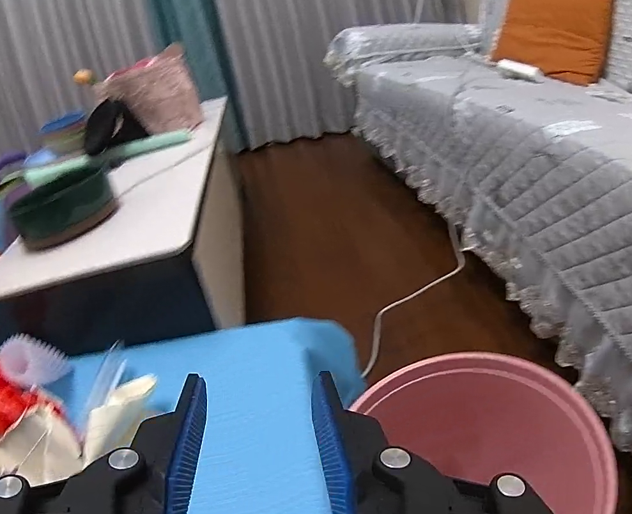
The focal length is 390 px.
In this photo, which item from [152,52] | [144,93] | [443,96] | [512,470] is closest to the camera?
[512,470]

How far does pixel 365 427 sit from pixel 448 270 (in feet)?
3.023

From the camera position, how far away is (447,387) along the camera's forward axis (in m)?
0.356

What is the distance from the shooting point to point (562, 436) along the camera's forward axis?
287 mm

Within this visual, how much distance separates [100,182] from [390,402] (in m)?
0.398

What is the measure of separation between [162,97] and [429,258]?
75.8 cm

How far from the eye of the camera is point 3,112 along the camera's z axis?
1.651 m

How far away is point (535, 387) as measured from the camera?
31.5 cm

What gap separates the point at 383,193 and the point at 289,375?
1.162 m

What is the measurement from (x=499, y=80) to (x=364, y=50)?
2.348ft

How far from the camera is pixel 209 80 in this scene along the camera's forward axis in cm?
184.2

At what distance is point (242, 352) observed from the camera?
0.347m

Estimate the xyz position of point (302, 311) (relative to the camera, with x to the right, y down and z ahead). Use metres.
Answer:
(-0.030, 0.125, 0.894)

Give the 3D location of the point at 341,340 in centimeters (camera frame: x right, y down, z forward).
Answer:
(3.3, 10.3, 48.0)

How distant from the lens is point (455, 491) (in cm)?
6.8

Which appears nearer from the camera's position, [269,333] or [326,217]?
[269,333]

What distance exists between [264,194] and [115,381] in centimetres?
128.7

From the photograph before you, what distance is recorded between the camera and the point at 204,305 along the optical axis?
0.366m

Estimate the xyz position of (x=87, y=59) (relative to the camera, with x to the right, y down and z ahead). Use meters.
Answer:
(-1.182, -1.118, 1.670)

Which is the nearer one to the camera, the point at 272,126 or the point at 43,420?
the point at 43,420

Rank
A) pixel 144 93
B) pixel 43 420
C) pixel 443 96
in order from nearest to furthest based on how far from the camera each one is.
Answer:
pixel 43 420 < pixel 144 93 < pixel 443 96

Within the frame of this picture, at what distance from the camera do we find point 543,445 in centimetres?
31.0

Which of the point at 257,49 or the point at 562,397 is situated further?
the point at 257,49
